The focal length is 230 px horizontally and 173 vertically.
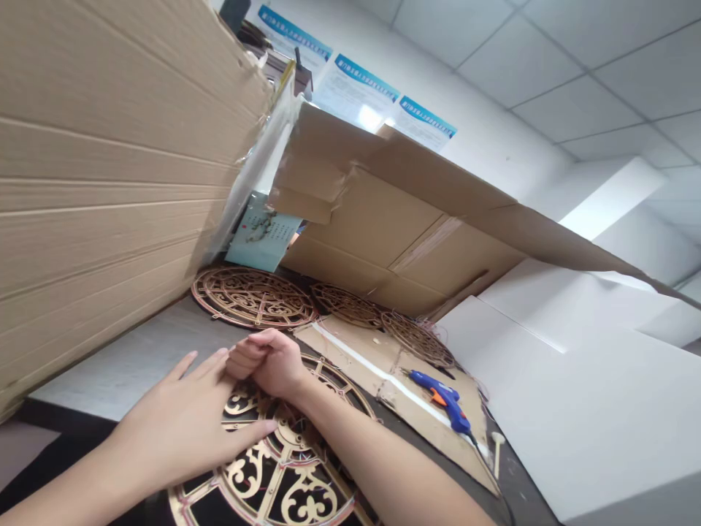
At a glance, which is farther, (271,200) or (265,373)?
(271,200)

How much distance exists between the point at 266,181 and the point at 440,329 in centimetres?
83.2

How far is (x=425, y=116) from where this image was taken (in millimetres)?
1885

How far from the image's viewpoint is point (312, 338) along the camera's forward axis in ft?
1.503

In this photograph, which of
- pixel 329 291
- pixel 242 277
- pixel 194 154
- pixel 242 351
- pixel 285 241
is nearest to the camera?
pixel 194 154

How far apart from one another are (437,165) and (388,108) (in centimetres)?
187.1

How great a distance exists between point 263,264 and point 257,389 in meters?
0.426

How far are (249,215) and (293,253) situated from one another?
0.216 meters

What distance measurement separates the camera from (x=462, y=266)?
77.8 cm

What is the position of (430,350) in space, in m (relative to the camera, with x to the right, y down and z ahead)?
(0.219, 0.324, 0.673)

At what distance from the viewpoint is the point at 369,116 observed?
1864 mm

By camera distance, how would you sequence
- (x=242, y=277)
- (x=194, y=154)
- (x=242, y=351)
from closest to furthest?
(x=194, y=154) → (x=242, y=351) → (x=242, y=277)

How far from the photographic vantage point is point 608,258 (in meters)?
0.614

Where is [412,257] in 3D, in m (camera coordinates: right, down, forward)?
(0.193, -0.024, 0.761)

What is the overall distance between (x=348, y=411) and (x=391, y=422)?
0.182 meters

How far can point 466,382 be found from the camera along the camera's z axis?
0.599 m

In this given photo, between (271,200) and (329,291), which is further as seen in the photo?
(329,291)

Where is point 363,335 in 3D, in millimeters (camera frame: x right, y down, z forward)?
(30, 233, 570)

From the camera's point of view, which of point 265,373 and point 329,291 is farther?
point 329,291

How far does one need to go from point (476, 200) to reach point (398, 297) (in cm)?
46.4

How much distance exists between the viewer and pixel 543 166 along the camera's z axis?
2183 millimetres

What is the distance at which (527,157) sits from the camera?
83.42 inches

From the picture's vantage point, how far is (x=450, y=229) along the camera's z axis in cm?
71.5
